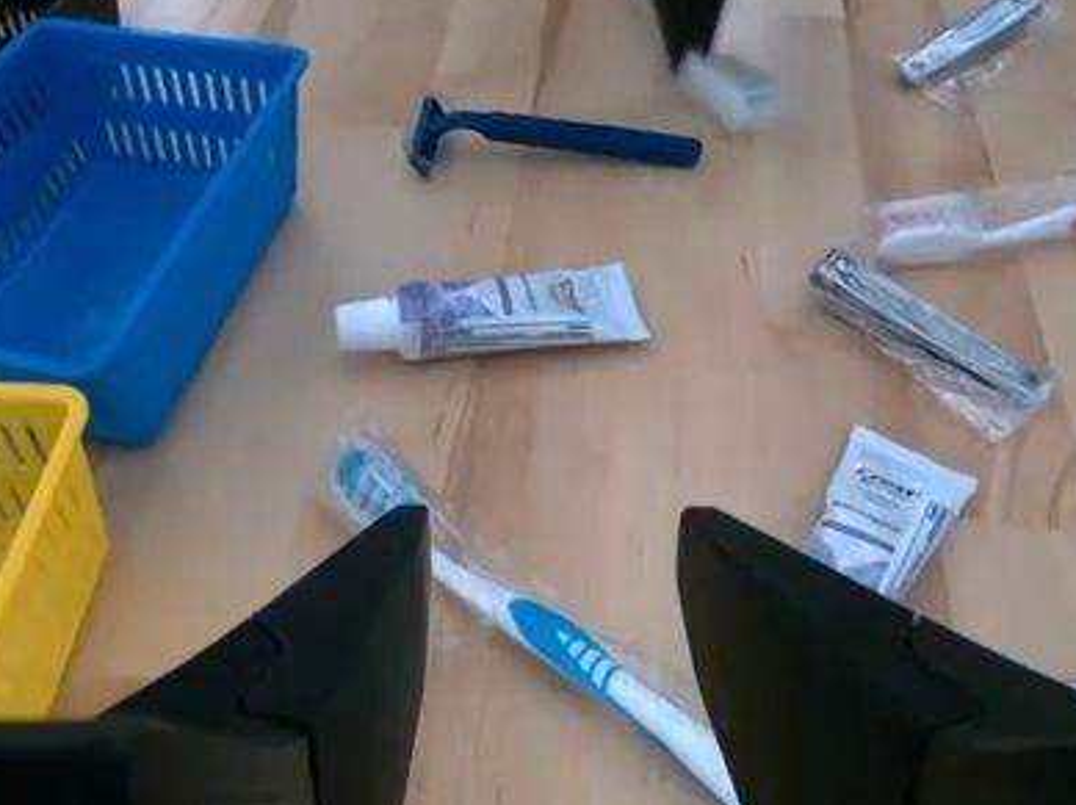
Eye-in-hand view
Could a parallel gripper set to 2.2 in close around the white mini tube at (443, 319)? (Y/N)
Y.

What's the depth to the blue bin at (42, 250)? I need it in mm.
Its depth is about 332 mm.

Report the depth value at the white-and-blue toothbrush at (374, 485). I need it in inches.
That's 9.8 in.

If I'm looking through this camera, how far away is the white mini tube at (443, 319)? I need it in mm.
The white mini tube at (443, 319) sits about 287 mm away.

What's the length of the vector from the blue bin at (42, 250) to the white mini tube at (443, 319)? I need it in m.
Roughly 0.161 m in a straight line.

